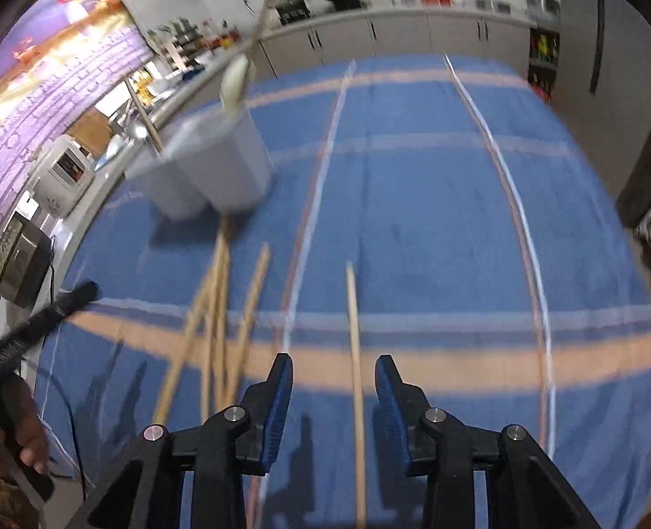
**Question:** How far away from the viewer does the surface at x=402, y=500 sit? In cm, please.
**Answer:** 11.2 centimeters

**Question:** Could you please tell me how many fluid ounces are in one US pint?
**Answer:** There are 16 US fluid ounces in one US pint.

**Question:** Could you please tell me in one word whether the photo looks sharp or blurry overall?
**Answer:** Blurry

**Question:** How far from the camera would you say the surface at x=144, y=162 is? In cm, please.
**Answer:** 26.1 centimeters

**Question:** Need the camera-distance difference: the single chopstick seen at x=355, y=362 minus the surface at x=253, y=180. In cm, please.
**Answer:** -8.1 centimeters

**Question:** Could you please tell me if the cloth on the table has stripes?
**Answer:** Yes, it has stripes.

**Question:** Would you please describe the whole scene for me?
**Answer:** A table covered with a blue striped cloth has several thin wooden sticks lying on it, along with pale containers holding utensils. Black gripper jaws reach in from the bottom edge, and part of a person's hand shows at the left. Behind the table are a counter with appliances and a row of light cabinets.

